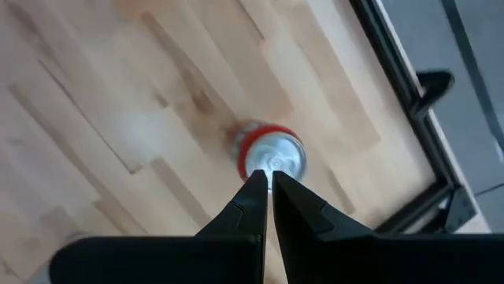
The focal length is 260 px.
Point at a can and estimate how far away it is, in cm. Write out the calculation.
Pixel: (266, 145)
Opposite edges: (234, 162), (301, 142)
Size in pixels = √((301 − 234)² + (162 − 142)²) = 70 px
Actual size ≈ 6.1 cm
Distance = focal length × actual size ÷ size in pixels = 260 × 6.1 ÷ 70 = 22.7 cm
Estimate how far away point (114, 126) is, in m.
0.30
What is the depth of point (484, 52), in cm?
135.1
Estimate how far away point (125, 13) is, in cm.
29.0
